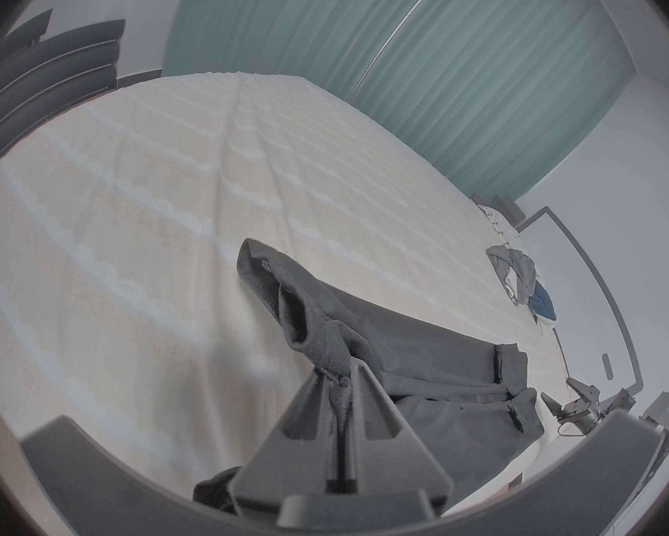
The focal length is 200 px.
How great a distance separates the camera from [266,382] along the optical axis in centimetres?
12.3

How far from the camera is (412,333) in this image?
206 mm

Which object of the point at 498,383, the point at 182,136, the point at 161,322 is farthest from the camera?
the point at 498,383

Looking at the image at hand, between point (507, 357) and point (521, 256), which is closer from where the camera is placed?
point (507, 357)

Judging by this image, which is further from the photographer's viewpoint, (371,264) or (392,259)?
(392,259)

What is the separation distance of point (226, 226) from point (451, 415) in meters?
0.295

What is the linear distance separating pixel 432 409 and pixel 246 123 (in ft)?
1.576

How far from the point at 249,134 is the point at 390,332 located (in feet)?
1.136

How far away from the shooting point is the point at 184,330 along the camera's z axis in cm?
11.2

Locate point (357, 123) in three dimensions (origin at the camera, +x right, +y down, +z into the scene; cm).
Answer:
(8.7, -56.8, 67.3)

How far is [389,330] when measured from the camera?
7.61 inches

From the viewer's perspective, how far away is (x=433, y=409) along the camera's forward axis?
0.160 metres

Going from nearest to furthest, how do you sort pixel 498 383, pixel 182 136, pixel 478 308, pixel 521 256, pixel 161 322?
pixel 161 322
pixel 182 136
pixel 498 383
pixel 478 308
pixel 521 256

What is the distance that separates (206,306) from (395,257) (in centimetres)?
24.5

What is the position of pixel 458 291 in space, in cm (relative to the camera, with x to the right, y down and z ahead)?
(23.4, 4.6, 34.1)

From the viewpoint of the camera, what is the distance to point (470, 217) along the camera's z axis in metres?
0.825

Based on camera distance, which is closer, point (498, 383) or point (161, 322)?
point (161, 322)

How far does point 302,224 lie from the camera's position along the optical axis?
223mm

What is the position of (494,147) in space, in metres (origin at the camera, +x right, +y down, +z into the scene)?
(1.210, -0.899, 1.093)

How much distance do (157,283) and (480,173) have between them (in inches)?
75.40

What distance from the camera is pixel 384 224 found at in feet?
1.049

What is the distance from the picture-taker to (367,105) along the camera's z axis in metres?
1.069

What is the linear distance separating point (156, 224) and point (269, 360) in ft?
0.480
